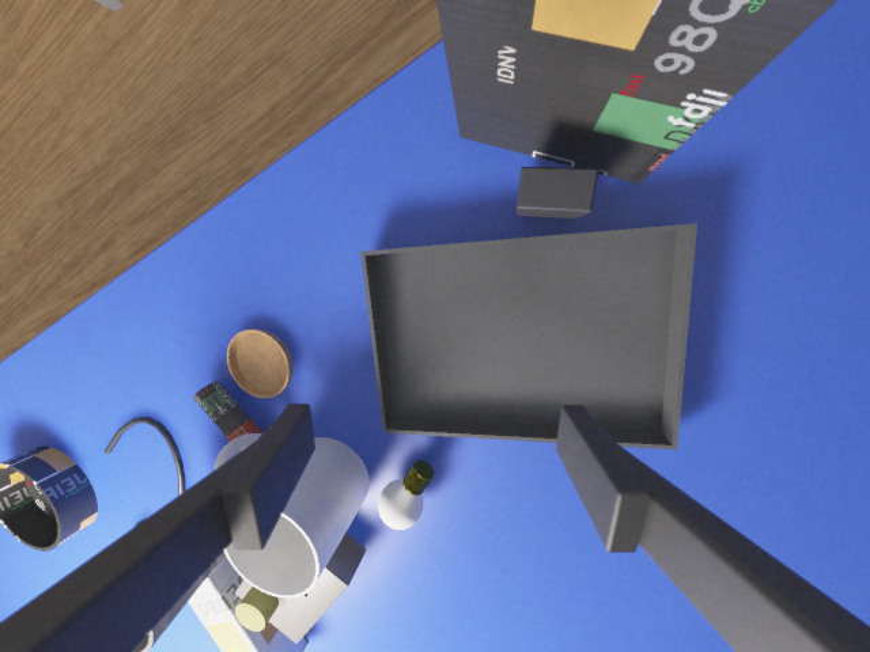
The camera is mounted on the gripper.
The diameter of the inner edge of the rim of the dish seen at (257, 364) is 5.2cm.
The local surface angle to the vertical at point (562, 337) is 90°.
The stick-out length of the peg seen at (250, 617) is 1.6cm.
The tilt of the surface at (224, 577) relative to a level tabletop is 90°.
